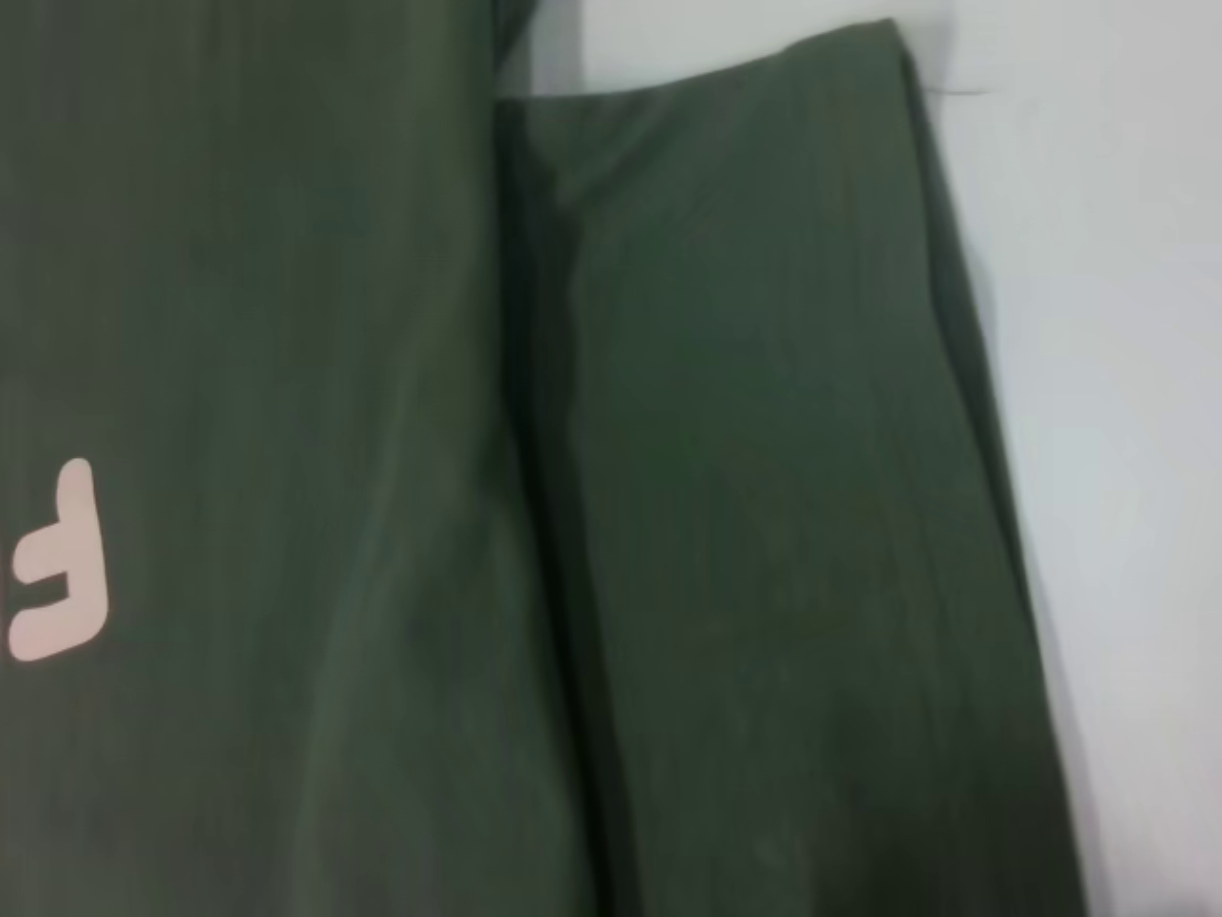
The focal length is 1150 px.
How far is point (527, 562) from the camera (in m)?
0.230
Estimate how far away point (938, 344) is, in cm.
20.3
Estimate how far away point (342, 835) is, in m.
0.241
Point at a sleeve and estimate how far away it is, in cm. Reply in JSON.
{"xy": [764, 480], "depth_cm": 21.6}
